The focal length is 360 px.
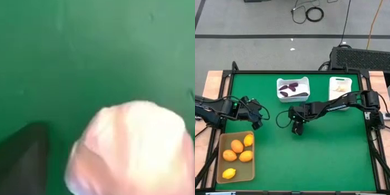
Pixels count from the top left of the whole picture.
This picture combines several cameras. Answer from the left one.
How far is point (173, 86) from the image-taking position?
10.6 cm

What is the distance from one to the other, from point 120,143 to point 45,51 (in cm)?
3.9

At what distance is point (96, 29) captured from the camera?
0.107 meters

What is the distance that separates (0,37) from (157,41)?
0.047m

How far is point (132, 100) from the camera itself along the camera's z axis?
0.350 ft

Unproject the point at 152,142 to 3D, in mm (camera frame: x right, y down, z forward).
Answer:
(13, 10, 86)

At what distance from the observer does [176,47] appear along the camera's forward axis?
0.106m

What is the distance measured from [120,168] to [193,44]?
1.79 inches

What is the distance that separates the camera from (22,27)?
10.7 centimetres

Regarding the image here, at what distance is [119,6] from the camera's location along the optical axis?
0.349ft

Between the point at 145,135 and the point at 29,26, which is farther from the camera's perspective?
the point at 29,26

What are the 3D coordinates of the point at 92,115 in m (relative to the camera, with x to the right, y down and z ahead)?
(-0.002, 0.005, 0.107)

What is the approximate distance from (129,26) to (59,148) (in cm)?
4.2

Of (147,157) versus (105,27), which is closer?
(147,157)

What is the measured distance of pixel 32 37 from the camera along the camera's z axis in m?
0.107

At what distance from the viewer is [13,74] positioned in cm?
10.7

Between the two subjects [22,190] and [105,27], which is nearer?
[22,190]

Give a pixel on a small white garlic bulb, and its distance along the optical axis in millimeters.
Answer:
[134,173], 83 millimeters
